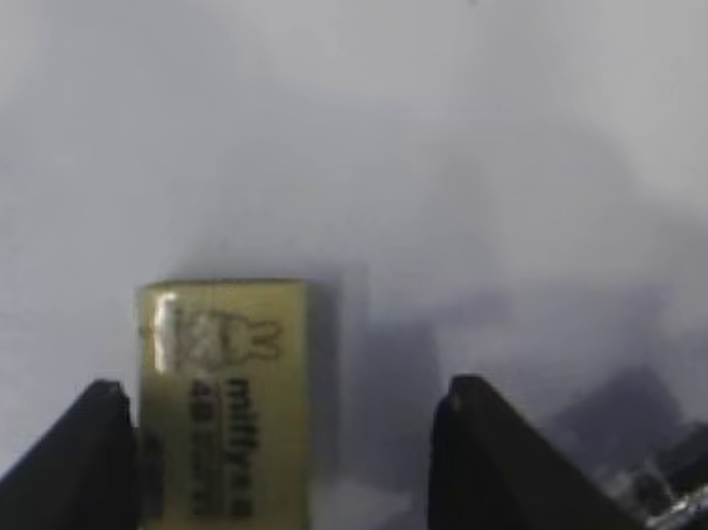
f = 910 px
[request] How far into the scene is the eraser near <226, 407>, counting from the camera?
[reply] 114 mm
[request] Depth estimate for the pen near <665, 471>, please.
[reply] 119 mm
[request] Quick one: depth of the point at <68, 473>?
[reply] 91 mm
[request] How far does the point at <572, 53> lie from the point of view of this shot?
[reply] 122 mm
